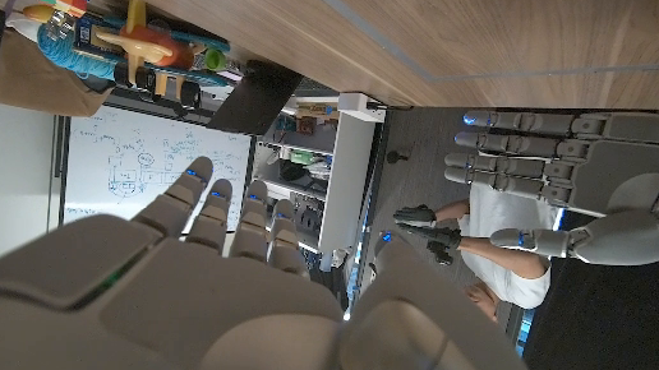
Looking through the camera, the spot at (475, 165) is about 1 foot away.
Measured in 3D, the distance from the spot at (296, 197) to the spot at (561, 294) is 5 feet.
Along the optical axis, the spot at (427, 185) is offset behind the spot at (142, 82) by 5 feet.
The spot at (378, 207) and the spot at (142, 82) sit about 6 feet from each other.
